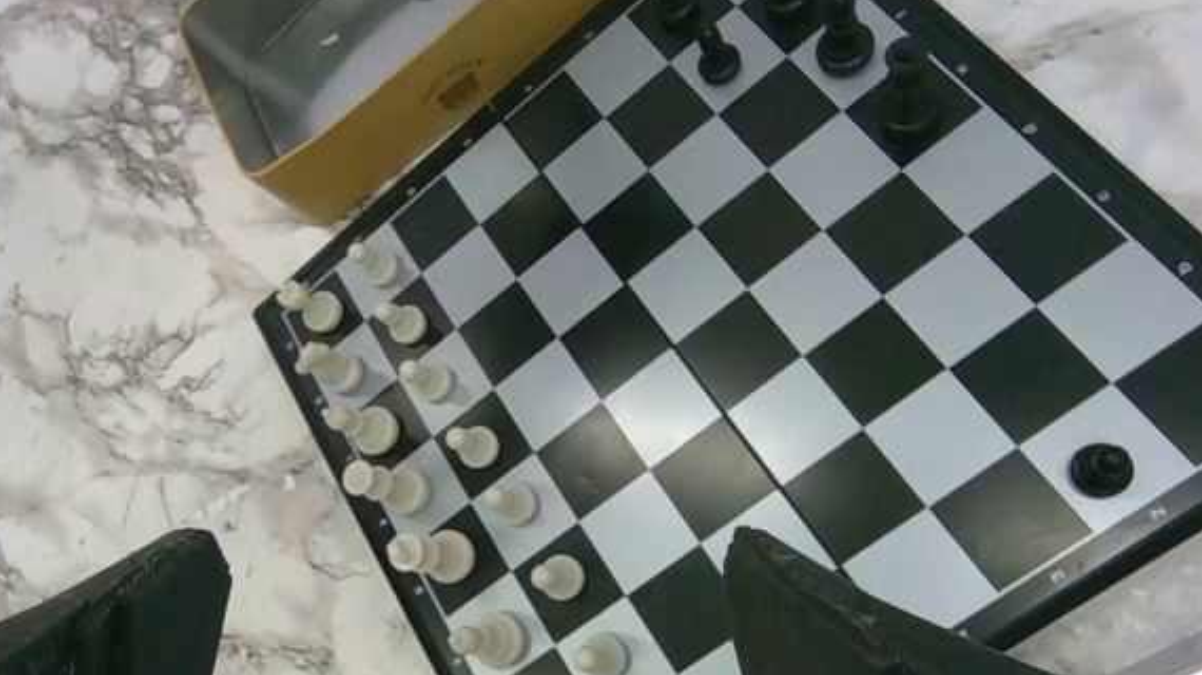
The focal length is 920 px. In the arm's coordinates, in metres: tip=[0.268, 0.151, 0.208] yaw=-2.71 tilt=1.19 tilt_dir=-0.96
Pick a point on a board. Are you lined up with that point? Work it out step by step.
Board: pixel (798, 330)
Going straight down, the gripper lands at: (713, 620)
Gap right in the image ≈ 0.037 m
Gap up in the image ≈ 0.094 m
Image right, in the arm's axes = (cos(yaw), sin(yaw)) = (cos(-2.71), sin(-2.71)) = (-0.908, -0.418)
Image up, in the arm's axes = (-sin(yaw), cos(yaw)) = (0.418, -0.908)
Move = gap right × image right + gap up × image up = 0.037 × (-0.908, -0.418) + 0.094 × (0.418, -0.908) = (0.006, -0.101) m
New position = tip + move = (0.268, 0.151) + (0.006, -0.101) = (0.274, 0.050) m
Distance to move = √(0.006² + (-0.101)²) = 0.101 m
Lined up (within 0.02 m)? 0.101 ≥ 0.02, so no
